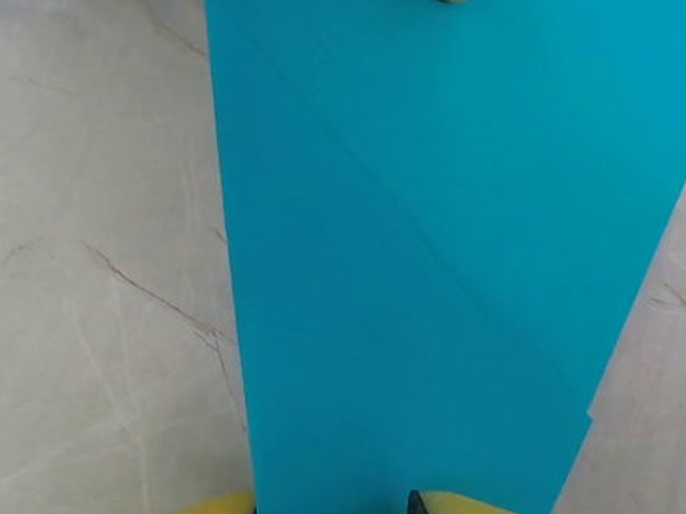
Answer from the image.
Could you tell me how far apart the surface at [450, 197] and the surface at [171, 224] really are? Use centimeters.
5.3 cm.
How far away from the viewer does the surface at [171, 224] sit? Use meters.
0.120 m.
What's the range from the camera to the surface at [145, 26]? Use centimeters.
13.1 cm.
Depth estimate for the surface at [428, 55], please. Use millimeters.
105 mm.
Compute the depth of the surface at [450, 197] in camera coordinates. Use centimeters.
10.7 cm.
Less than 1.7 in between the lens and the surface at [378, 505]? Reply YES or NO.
NO.
